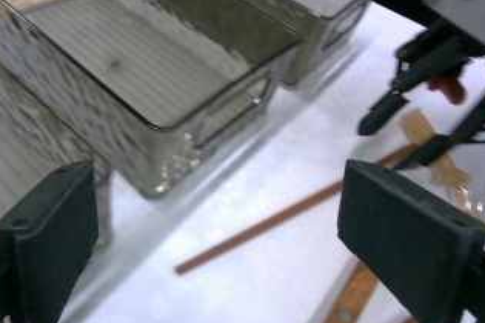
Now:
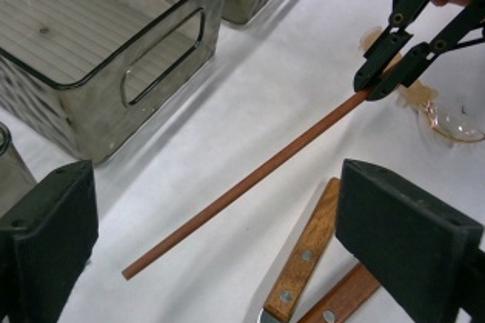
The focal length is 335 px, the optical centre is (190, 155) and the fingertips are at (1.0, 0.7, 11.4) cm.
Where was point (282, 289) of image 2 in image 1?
out of view
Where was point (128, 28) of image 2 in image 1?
[190, 73]
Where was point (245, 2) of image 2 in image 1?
[300, 67]
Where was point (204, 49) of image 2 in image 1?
[261, 106]
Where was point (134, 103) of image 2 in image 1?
[201, 147]
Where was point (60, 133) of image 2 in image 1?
[132, 165]
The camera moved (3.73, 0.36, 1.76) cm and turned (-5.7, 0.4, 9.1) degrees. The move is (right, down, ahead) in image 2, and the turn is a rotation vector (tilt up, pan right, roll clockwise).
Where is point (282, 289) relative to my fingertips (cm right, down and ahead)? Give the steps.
In image 1: out of view, so can't triangulate
Estimated depth ≈ 17.4 cm
Right of the camera = (x - centre x) * depth / focal length = (282 - 190) * 17.4 / 335 = 4.8 cm
Down from the camera = (y - centre y) * depth / focal length = (289 - 155) * 17.4 / 335 = 7.0 cm
Offset = (right, down, depth) - fingertips = (4.8, 7.0, 17.4) - (1.0, 0.7, 11.4) = (3.8, 6.3, 6.0) cm
Is that point where the fingertips would close? no
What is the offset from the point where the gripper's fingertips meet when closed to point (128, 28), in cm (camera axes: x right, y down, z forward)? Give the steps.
In image 1: (190, 73)
Lens distortion: small
Without the rotation = (190, 73) rotated by (5.7, -0.4, -9.1) degrees = (172, 38)
Shift in x = 172 - 128 = 44 px
Pixels from centre = 172 - 190 = -18 px
Depth = (focal length * move right - pixels from centre * move ahead) / shift = (335 * 3.73 - (-18) * 1.76) / 44 = (1249.55 - (-31.68)) / 44 = 1281.23 / 44 = 29.1 cm
Right of the camera = (x - centre x) * depth / focal length = (128 - 190) * 29.1 / 335 = -5.4 cm
Down from the camera = (y - centre y) * depth / focal length = (28 - 155) * 29.1 / 335 = -11.0 cm
Offset = (right, down, depth) - fingertips = (-5.4, -11.0, 29.1) - (1.0, 0.7, 11.4) = (-6.4, -11.7, 17.7) cm
Is that point where the fingertips would close? no
